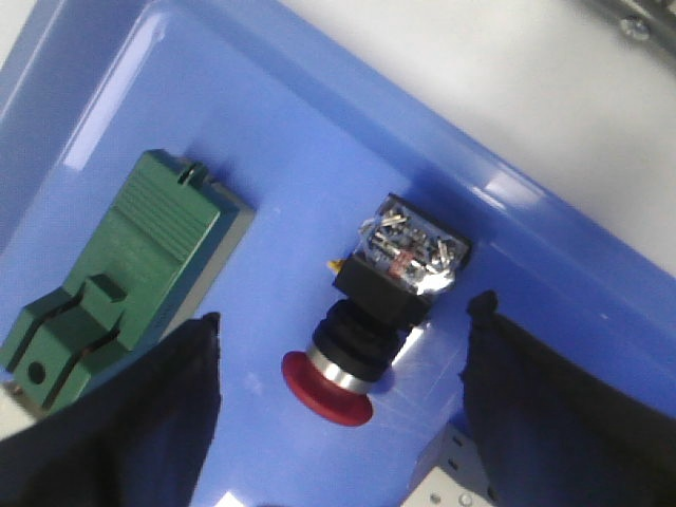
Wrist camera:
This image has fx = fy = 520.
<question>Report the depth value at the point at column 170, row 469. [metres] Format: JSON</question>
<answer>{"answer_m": 0.088}</answer>
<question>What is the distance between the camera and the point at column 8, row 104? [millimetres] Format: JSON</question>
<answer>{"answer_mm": 231}</answer>
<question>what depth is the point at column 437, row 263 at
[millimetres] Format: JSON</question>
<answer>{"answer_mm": 174}</answer>
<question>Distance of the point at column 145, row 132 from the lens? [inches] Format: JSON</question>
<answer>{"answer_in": 9.5}</answer>
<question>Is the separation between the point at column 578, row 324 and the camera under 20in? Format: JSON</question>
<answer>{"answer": true}</answer>
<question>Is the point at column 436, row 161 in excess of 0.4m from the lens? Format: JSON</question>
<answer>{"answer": false}</answer>
